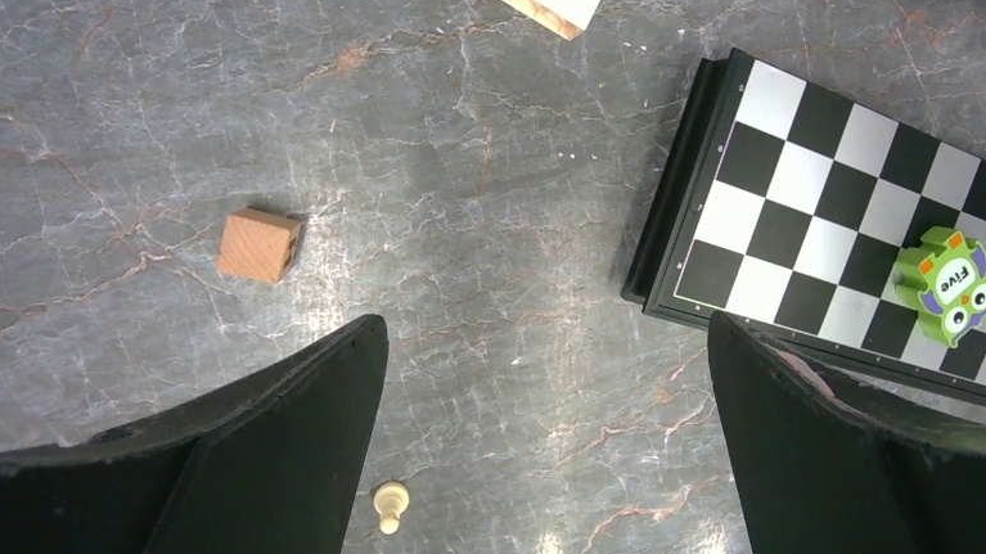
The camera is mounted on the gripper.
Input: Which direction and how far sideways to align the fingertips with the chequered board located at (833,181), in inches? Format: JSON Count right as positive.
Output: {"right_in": 6.8}
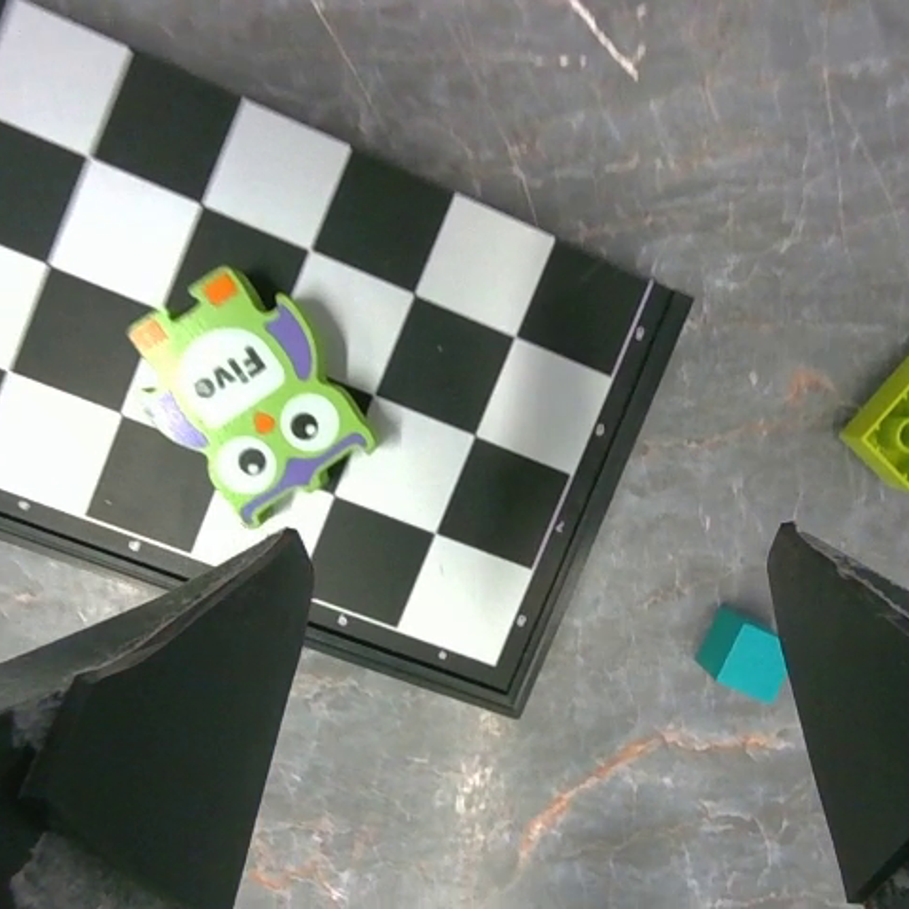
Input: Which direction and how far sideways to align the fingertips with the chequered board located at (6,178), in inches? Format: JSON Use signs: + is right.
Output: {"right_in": -6.4}
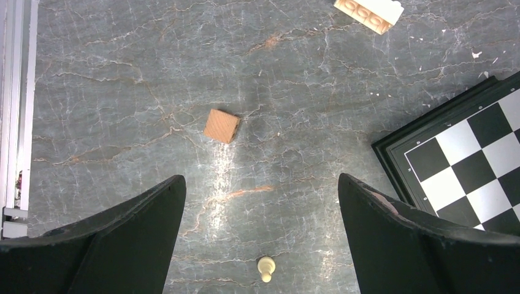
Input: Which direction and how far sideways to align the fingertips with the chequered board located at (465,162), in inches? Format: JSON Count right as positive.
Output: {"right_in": 8.3}
